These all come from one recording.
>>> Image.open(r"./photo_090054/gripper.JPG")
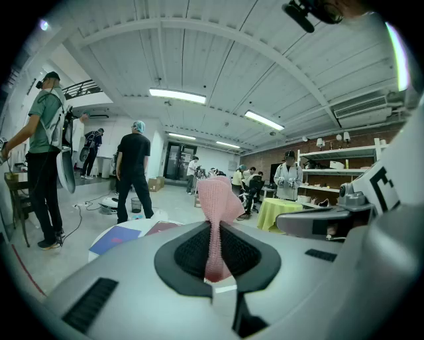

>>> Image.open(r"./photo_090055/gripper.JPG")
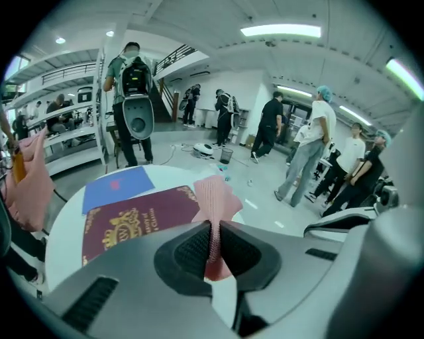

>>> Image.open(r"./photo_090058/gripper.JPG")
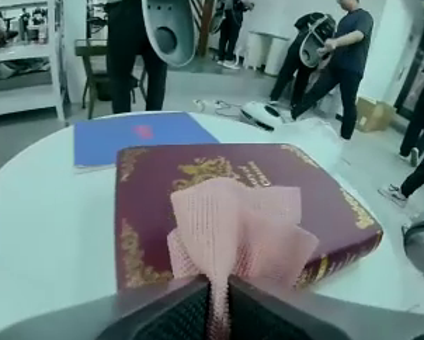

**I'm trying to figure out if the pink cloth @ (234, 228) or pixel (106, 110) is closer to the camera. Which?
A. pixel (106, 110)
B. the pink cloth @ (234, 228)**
B

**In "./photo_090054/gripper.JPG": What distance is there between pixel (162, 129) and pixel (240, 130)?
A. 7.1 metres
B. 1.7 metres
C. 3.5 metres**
C

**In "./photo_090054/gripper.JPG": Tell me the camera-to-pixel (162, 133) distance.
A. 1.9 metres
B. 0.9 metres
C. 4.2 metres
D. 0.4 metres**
C

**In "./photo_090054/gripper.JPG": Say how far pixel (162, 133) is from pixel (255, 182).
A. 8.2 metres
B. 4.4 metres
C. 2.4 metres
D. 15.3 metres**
B

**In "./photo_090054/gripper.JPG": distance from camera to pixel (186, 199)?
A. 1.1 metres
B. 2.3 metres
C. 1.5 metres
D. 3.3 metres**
D

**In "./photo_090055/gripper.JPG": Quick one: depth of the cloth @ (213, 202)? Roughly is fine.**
0.1 metres.

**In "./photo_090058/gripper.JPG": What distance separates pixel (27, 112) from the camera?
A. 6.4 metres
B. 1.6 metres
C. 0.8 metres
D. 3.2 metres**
B

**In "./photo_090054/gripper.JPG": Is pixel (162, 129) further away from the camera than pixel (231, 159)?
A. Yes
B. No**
B

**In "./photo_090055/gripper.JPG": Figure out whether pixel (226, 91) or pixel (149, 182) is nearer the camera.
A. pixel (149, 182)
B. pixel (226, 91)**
A

